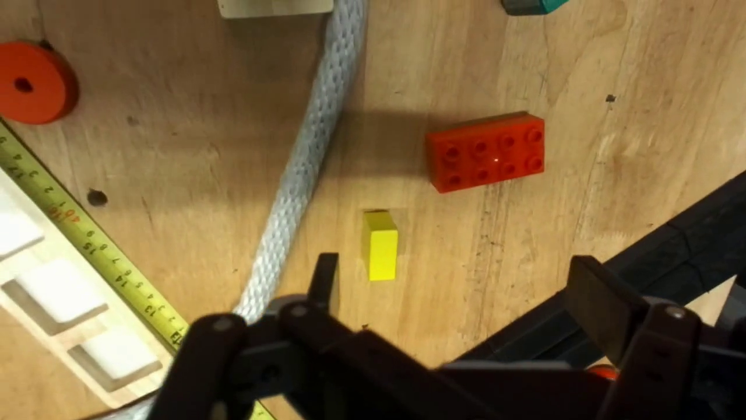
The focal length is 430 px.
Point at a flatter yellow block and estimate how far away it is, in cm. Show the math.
Position in the image: (379, 229)
Opposite edges: (380, 211), (380, 280)
Apparent size = 280 - 211 = 69 px
True size: about 4.1 cm
Distance = focal length * true size / apparent size = 430 * 4.1 / 69 = 25.6 cm
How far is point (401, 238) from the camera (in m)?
0.27
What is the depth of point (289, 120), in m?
0.23
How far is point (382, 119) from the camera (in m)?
0.24
